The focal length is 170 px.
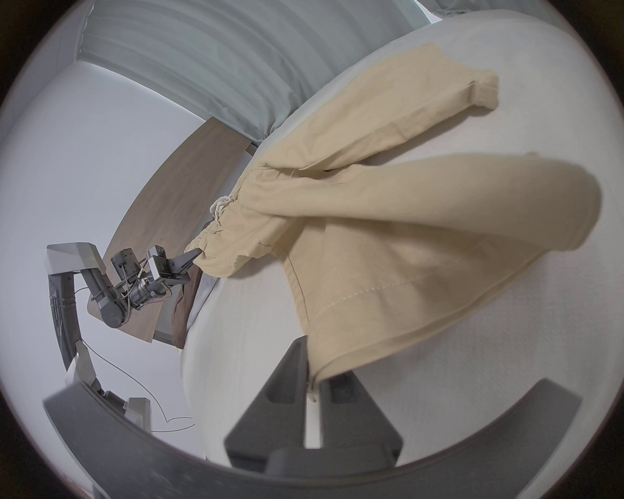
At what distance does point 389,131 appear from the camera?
95 mm

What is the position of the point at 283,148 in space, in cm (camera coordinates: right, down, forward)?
(-2.9, -10.2, 15.3)

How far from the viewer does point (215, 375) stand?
0.577 feet

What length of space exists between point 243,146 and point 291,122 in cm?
66.7

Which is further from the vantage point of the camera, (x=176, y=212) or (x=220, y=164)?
(x=220, y=164)

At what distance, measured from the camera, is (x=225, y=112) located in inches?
37.88

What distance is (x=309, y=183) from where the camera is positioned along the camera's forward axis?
14.1 centimetres

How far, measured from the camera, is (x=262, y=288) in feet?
0.594

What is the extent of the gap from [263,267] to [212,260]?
128mm

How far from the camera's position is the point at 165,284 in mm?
259

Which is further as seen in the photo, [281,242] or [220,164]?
[220,164]

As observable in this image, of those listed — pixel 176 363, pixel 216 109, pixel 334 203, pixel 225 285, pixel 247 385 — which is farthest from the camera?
pixel 216 109

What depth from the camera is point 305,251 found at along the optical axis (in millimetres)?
142

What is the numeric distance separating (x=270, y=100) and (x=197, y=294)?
1.231 metres

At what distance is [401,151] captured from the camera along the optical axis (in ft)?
0.348

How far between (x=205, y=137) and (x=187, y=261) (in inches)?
45.25

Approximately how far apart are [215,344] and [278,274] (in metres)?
0.172

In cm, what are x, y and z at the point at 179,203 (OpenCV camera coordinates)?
(-75.2, -26.4, 78.3)

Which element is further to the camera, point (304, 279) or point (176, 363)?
point (176, 363)

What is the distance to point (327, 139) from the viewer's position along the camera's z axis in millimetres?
129

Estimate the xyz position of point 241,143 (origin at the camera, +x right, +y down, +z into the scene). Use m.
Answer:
(-0.543, -0.814, 1.105)

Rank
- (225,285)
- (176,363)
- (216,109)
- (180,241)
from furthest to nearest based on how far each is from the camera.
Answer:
(216,109), (180,241), (176,363), (225,285)

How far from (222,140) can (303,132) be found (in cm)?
128.3
